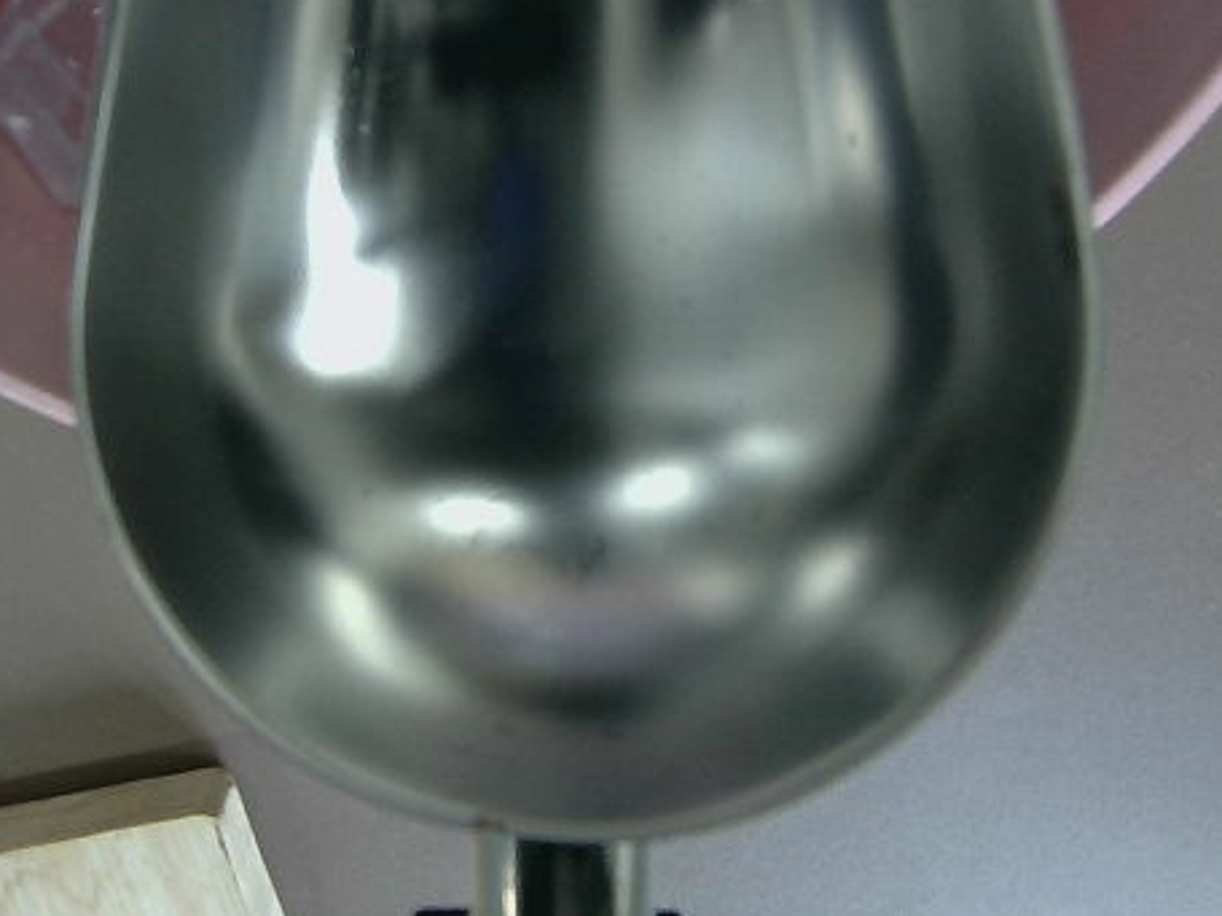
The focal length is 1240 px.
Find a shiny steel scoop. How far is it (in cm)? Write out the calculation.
Position in the image: (584, 312)
Endpoints: (84, 252), (1083, 252)
Apparent span = 1083 − 84 = 999 px
Real span ≈ 10.6 cm
Distance from the camera = focal length × real span ÷ apparent span = 1240 × 10.6 ÷ 999 = 13.2 cm
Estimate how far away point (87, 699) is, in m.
0.275
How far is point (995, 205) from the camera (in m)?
0.136
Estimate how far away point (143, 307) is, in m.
0.136
